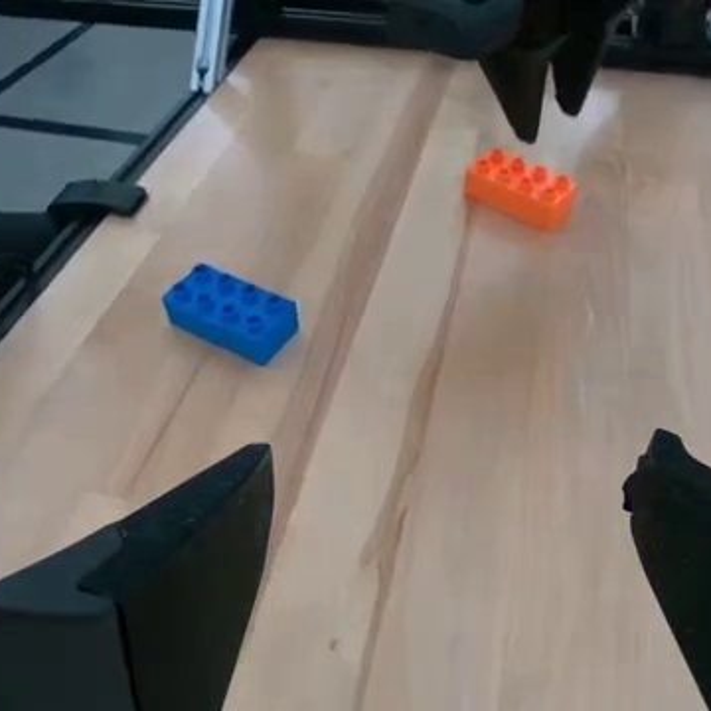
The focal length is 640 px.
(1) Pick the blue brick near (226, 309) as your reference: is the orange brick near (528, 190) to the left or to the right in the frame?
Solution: right
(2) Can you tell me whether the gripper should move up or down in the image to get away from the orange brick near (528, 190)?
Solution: down
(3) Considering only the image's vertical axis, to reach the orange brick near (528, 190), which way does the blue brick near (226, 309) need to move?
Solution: up
